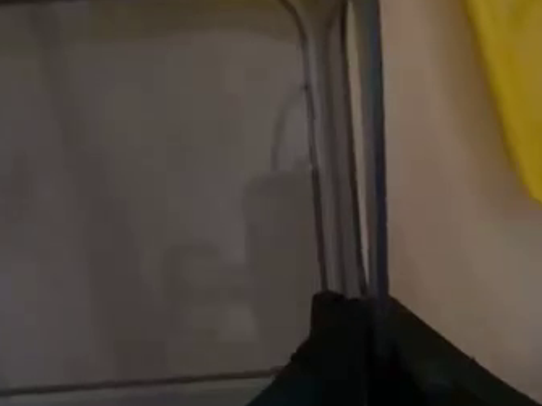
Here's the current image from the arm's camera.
Camera distance of pixel <387, 364>, in millimetres?
80 mm
I'd like the distance from the camera to pixel <266, 76>. Measure in millimetres.
249 mm
Distance, pixel <292, 196> to pixel <266, 76>, in millimetres?
57 mm
Find the distance between pixel <277, 46> and the camera. Measure in millimetres.
248 mm
What's the distance to pixel <292, 196> from the camera position, in millimetres?
243 mm
how far pixel <50, 52> from pixel <387, 364>
Measure in millimetres.
247 mm
From this vantage point, how far off is pixel <214, 243>, in millimetres?
248 mm
Is pixel <50, 52> in excess of 430 mm from the lens? Reply YES or NO.
NO
